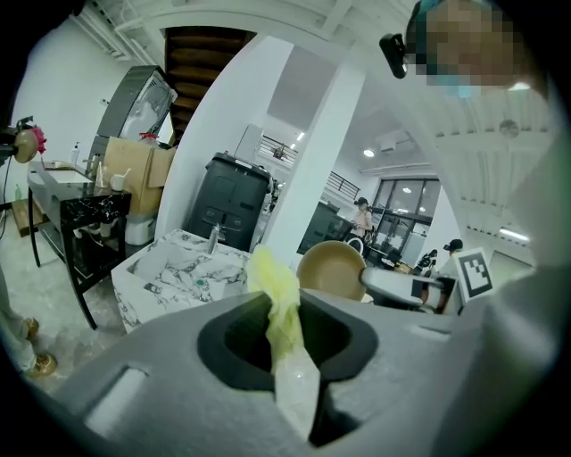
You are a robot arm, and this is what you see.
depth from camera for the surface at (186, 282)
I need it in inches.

20.7

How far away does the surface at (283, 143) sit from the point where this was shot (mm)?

5395

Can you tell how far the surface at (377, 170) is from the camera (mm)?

5411

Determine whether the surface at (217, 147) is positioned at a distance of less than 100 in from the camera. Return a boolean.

True

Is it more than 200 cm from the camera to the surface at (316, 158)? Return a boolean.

False

